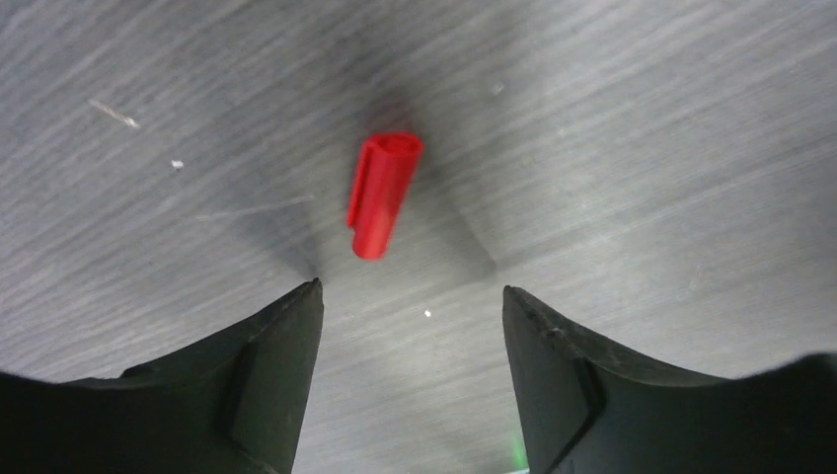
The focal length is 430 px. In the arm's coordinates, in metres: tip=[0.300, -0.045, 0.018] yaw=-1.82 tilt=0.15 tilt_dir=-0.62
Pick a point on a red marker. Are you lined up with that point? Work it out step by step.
Red marker: at (391, 152)
Where the gripper would land: (410, 276)
Gap right in the image ≈ -0.005 m
Gap up in the image ≈ 0.057 m
Image right, in the arm's axes = (cos(yaw), sin(yaw)) = (cos(-1.82), sin(-1.82)) = (-0.247, -0.969)
Image up, in the arm's axes = (-sin(yaw), cos(yaw)) = (0.969, -0.247)
Move = gap right × image right + gap up × image up = -0.005 × (-0.247, -0.969) + 0.057 × (0.969, -0.247) = (0.056, -0.009) m
Goal = tip + move = (0.300, -0.045) + (0.056, -0.009) = (0.356, -0.054) m
Distance to move = √(0.056² + (-0.009)²) = 0.057 m
Lined up (within 0.02 m)? 0.057 ≥ 0.02, so no
